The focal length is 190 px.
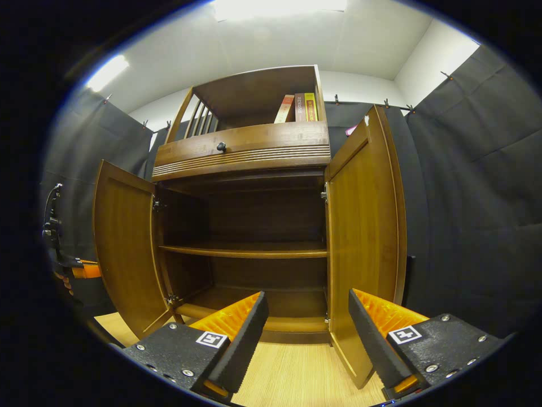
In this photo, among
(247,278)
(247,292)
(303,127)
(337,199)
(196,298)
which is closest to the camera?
(337,199)

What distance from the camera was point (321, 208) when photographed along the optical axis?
77.5 centimetres

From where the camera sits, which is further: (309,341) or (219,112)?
(219,112)

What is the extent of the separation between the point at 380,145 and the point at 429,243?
36.85 inches

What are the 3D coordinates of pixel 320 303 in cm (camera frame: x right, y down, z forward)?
(19.5, 48.2, 63.7)

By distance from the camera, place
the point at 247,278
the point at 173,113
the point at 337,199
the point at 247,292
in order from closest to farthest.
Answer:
the point at 337,199
the point at 247,292
the point at 247,278
the point at 173,113

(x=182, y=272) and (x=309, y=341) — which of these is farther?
(x=182, y=272)

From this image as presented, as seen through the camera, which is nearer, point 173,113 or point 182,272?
point 182,272

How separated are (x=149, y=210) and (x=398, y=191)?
24.85 inches

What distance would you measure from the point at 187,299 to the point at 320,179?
2.343 feet

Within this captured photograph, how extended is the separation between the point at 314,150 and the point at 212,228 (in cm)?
67.0

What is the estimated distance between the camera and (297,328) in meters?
0.468

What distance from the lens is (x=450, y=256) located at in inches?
19.78

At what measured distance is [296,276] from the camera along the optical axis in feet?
2.590

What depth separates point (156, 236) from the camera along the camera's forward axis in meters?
0.514

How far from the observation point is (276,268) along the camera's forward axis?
2.670ft

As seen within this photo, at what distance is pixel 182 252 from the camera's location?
50.7cm

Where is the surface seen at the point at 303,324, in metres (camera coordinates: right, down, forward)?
(0.091, 0.474, 0.485)

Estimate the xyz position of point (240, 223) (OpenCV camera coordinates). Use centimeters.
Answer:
(-14.5, 10.4, 84.6)

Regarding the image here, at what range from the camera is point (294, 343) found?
0.462m

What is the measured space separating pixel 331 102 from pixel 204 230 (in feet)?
3.992

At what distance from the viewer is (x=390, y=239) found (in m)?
0.133

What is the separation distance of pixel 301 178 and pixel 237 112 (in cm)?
74.8
